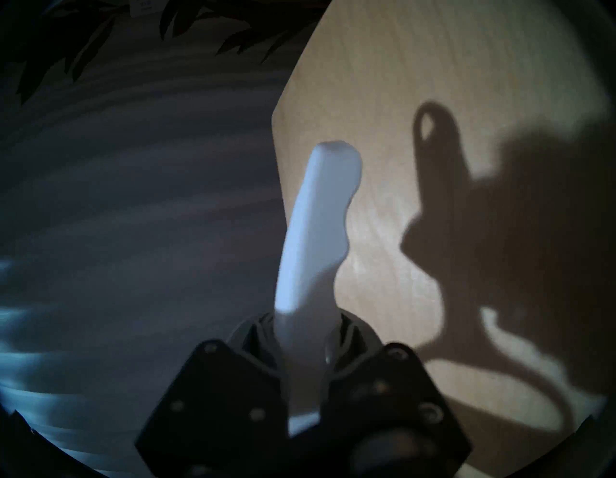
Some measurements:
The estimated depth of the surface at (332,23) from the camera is 6 in.
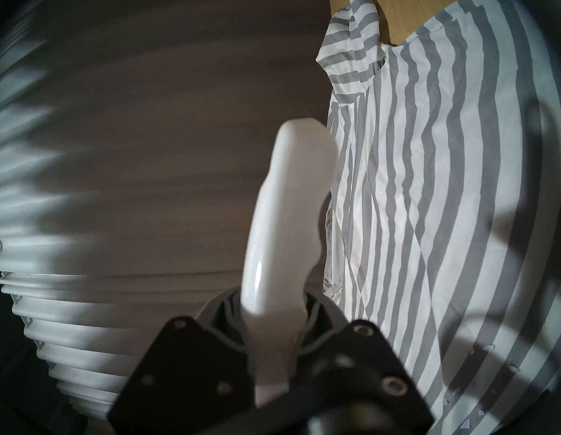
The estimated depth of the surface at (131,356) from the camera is 47 in.
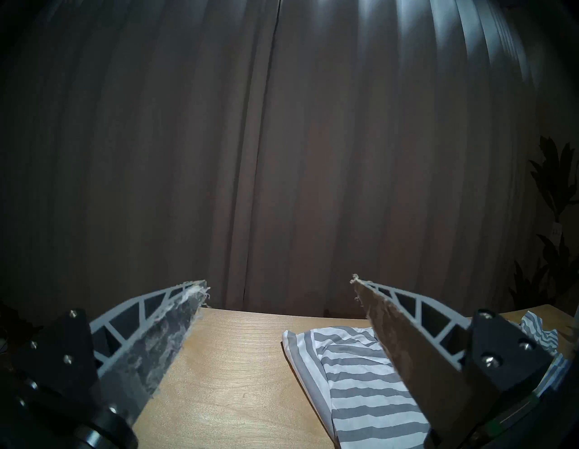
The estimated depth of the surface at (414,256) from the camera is 42 in.
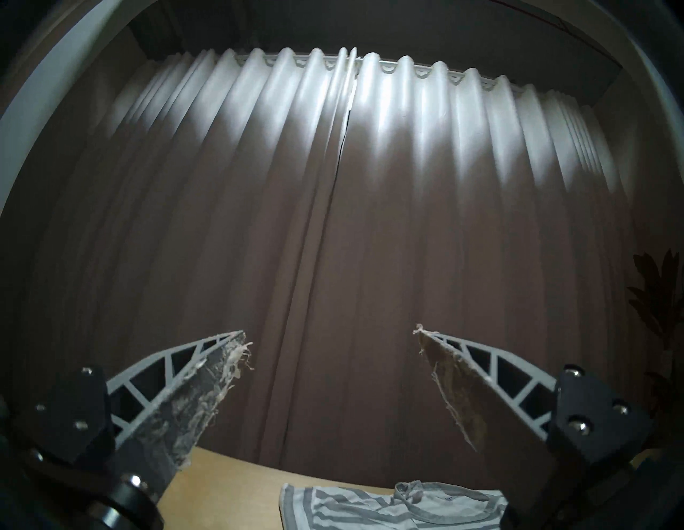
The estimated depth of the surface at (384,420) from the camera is 37 in.
